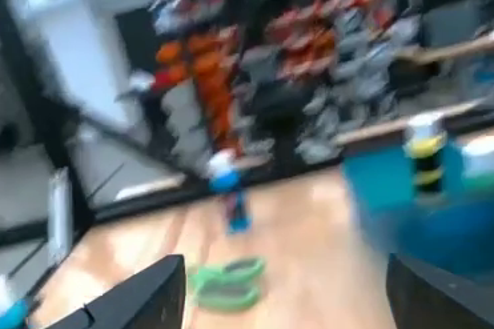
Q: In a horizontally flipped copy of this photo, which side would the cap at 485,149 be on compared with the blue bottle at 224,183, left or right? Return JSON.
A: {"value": "left"}
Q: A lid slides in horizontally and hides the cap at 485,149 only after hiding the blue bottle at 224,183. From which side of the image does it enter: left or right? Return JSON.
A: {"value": "left"}
